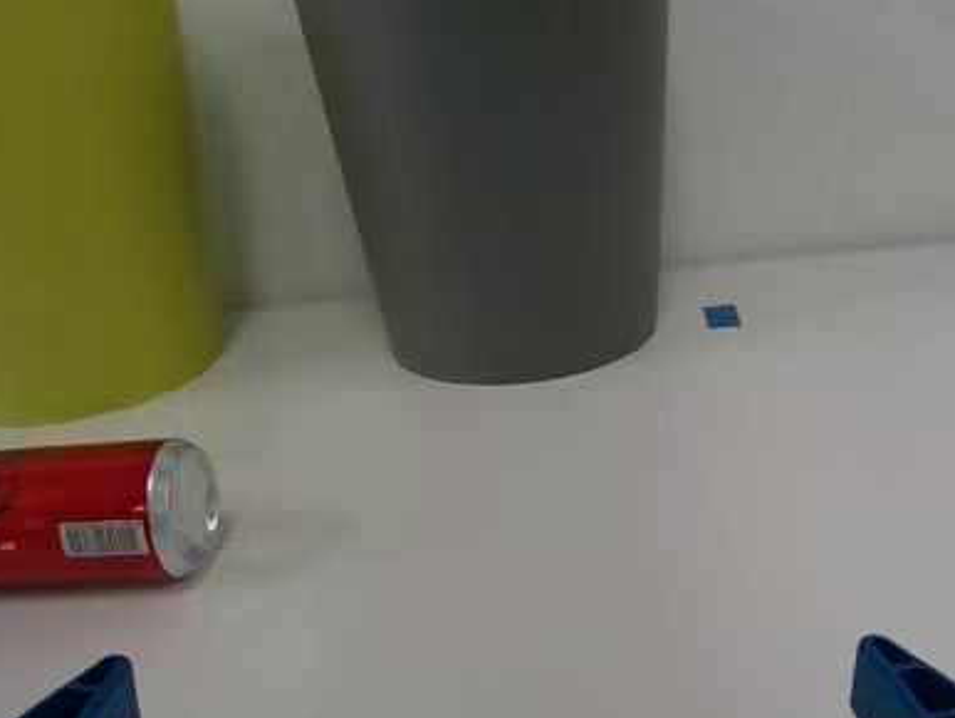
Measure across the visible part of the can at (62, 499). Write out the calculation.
True size ≈ 5.2 cm
Edges: (60, 446), (66, 587)
Apparent size = √((66 - 60)² + (587 - 446)²) = 141 px
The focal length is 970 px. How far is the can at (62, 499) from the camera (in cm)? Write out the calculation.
Depth = focal length × true size / apparent size = 970 × 5.2 / 141 = 35.8 cm
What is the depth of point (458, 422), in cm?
47.1
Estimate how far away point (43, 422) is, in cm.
53.0
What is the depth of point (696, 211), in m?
0.654
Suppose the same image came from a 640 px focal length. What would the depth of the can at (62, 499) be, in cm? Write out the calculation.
Depth = focal length × true size / apparent size = 640 × 5.2 / 141 = 23.6 cm
